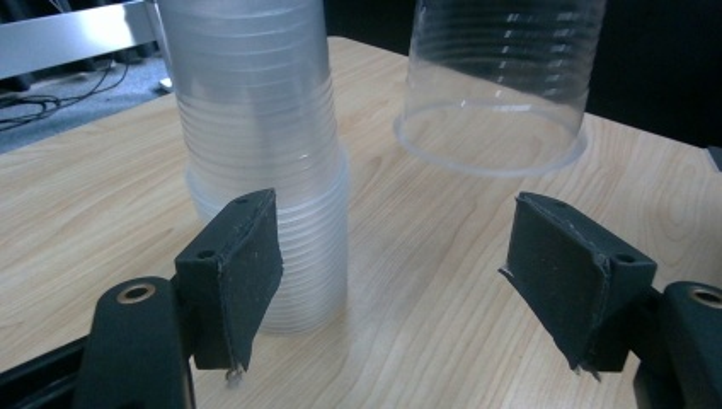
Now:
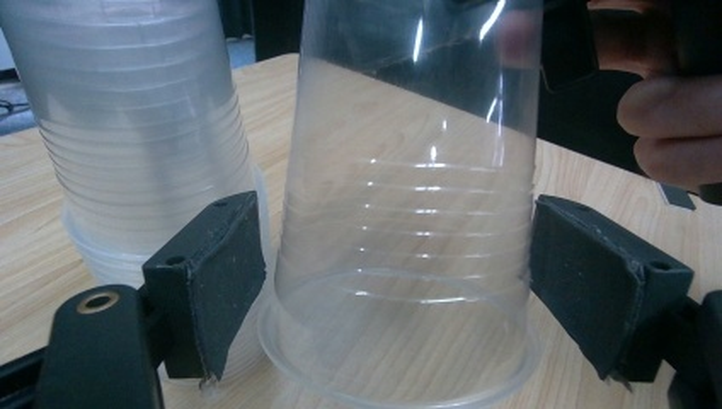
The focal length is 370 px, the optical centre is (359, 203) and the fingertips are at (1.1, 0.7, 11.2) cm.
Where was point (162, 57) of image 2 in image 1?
[279, 42]
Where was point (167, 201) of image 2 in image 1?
[269, 166]
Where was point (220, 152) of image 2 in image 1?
[316, 126]
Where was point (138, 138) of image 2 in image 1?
[253, 111]
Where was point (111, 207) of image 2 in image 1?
[225, 168]
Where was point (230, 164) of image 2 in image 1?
[323, 137]
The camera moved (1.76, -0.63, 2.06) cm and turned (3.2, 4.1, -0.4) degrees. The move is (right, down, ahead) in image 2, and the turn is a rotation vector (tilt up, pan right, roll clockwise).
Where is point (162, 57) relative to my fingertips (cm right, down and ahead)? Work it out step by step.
In image 1: (279, 42)
Lens distortion: small
Without the rotation = (279, 42) rotated by (-3.2, -4.1, 0.4) degrees = (254, 63)
Disparity in x = 254 - 162 = 92 px
Pixels from centre = 254 - 359 = -105 px
Depth = (focal length * move right - pixels from centre * move ahead) / disparity = (370 * 1.76 - (-105) * 2.06) / 92 = (651.2 - (-216.3)) / 92 = 867.5 / 92 = 9.4 cm
Right of the camera = (x - centre x) * depth / focal length = (162 - 359) * 9.4 / 370 = -5.0 cm
Down from the camera = (y - centre y) * depth / focal length = (57 - 203) * 9.4 / 370 = -3.7 cm
From the fingertips = (right, down, depth) - fingertips = (-5.0, -3.7, 9.4) - (1.1, 0.7, 11.2) = (-6.1, -4.4, -1.8) cm
If I closed now, would that point be between the fingertips? no
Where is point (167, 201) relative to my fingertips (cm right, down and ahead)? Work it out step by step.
In image 1: (269, 166)
Lens distortion: small
Without the rotation = (269, 166) rotated by (-3.2, -4.1, 0.4) degrees = (241, 186)
Disparity in x = 241 - 167 = 74 px
Pixels from centre = 241 - 359 = -118 px
Depth = (focal length * move right - pixels from centre * move ahead) / disparity = (370 * 1.76 - (-118) * 2.06) / 74 = (651.2 - (-243.08)) / 74 = 894.28 / 74 = 12.1 cm
Right of the camera = (x - centre x) * depth / focal length = (167 - 359) * 12.1 / 370 = -6.3 cm
Down from the camera = (y - centre y) * depth / focal length = (201 - 203) * 12.1 / 370 = -0.1 cm
From the fingertips = (right, down, depth) - fingertips = (-6.3, -0.1, 12.1) - (1.1, 0.7, 11.2) = (-7.4, -0.8, 0.9) cm
If I closed now, would that point be between the fingertips? no
